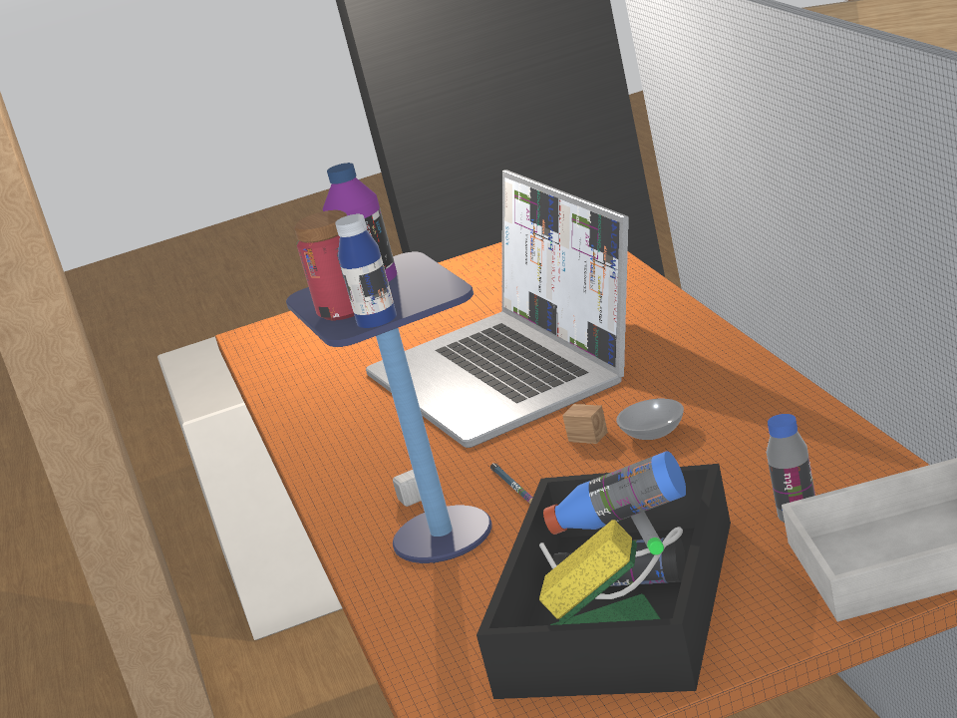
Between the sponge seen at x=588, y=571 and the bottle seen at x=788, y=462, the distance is 0.30 m.
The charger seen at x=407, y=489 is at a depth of 2.02 m.
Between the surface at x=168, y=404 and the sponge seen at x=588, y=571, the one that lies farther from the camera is the surface at x=168, y=404.
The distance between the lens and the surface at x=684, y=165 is 2.75 m.
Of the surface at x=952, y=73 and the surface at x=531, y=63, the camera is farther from the surface at x=531, y=63.
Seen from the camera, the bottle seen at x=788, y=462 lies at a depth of 1.76 m.
